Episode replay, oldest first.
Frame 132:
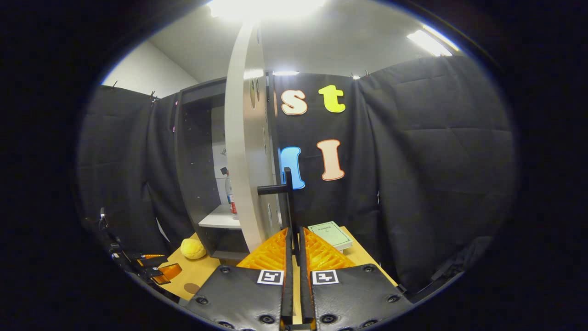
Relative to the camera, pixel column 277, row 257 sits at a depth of 8.1 centimeters.
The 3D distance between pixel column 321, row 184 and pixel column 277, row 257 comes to 90.6 centimeters.
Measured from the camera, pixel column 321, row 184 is 96.5 centimeters away.
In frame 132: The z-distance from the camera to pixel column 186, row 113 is 37.5 centimeters.
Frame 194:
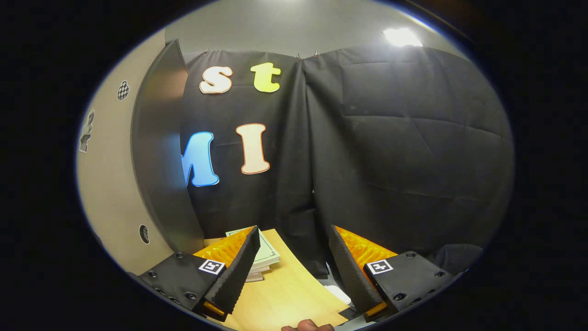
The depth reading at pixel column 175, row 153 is 37.7 centimeters.
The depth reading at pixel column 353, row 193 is 67.6 centimeters.
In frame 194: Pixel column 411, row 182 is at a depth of 47.3 centimeters.
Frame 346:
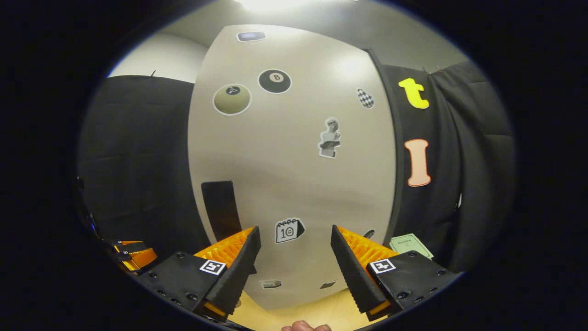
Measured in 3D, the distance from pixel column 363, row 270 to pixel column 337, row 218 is 16.9 centimeters.
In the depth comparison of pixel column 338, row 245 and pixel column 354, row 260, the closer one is pixel column 354, row 260.
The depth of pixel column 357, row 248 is 9.5 centimeters.
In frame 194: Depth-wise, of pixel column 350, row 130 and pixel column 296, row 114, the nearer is pixel column 350, row 130.
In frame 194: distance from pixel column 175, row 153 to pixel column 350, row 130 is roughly 75.1 centimeters
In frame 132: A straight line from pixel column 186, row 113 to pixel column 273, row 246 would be 53.7 centimeters long.
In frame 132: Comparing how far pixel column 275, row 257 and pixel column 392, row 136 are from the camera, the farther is pixel column 392, row 136.
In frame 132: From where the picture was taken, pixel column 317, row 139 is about 95.2 centimeters away.
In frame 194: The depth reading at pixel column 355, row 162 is 65.8 centimeters.
